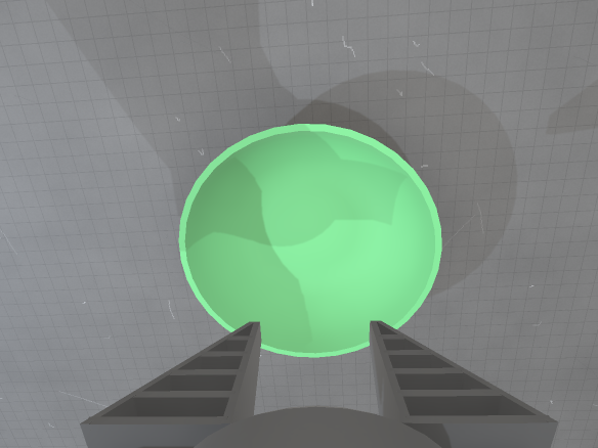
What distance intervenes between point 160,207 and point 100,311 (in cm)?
8.6

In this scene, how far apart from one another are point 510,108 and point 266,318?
165mm

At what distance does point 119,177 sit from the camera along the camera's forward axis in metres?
0.232

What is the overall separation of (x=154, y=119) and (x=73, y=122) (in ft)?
0.138

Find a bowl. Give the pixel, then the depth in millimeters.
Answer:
[310, 238], 237 millimeters

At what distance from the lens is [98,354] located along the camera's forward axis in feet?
0.932

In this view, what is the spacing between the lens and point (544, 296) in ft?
0.817

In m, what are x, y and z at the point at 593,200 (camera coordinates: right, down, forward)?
(0.155, -0.012, 0.224)

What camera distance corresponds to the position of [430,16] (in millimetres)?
193

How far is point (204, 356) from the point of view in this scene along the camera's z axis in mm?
120

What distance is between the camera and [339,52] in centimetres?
20.1

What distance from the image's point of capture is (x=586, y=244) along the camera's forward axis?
234 mm

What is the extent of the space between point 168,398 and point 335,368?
194 mm

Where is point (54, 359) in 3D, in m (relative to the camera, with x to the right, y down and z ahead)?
(-0.163, 0.091, 0.288)

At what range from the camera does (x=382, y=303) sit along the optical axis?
0.759 feet
